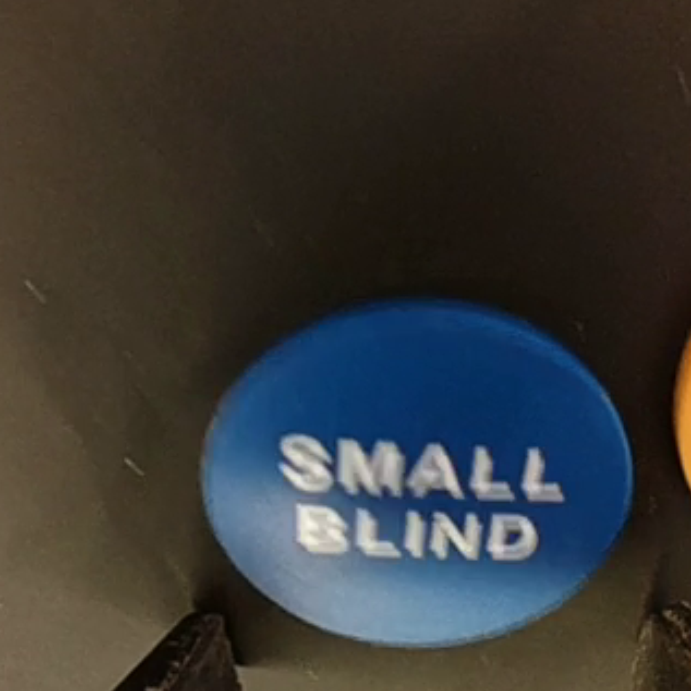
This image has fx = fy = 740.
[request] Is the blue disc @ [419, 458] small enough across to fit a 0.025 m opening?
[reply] nope
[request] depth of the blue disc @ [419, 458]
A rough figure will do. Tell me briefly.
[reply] The camera is separated from the blue disc @ [419, 458] by 0.08 m.
